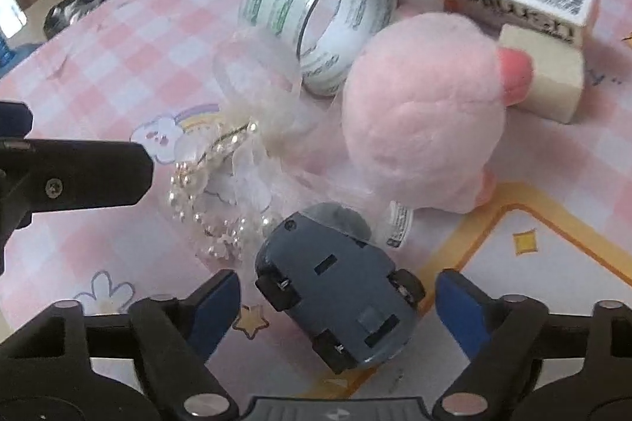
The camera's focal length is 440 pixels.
how wide would u say the toy car is
4.0cm.
Give the depth of the table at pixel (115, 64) relative to the camera.
29.6cm.
What is the longest measurement of the toy car?
6.4cm.
Can you estimate how far the table is from the toy car at pixel (337, 288)?
25.4cm.
Find the depth of the toy car.
14.7cm.
